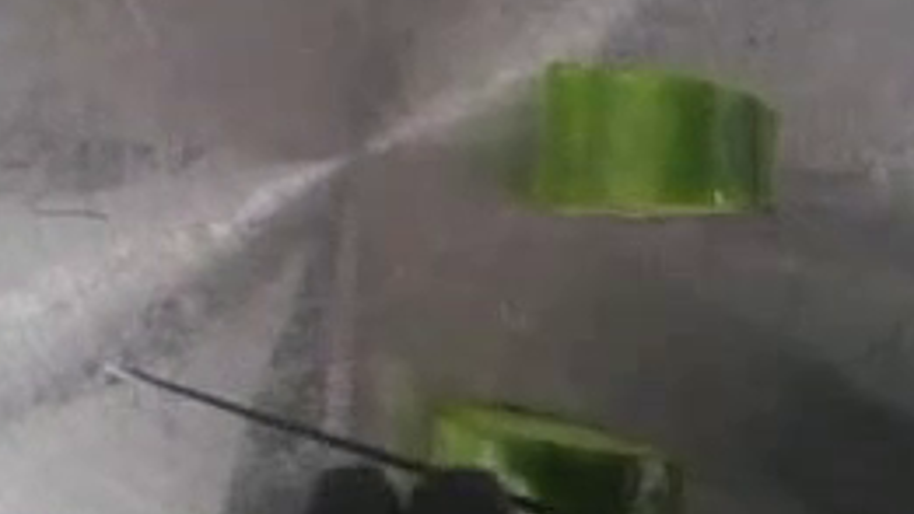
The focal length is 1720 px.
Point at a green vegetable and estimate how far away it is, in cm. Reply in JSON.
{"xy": [639, 138], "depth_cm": 17.9}
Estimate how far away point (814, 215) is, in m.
0.204
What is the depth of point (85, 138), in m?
0.191
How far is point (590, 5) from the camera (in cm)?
20.1
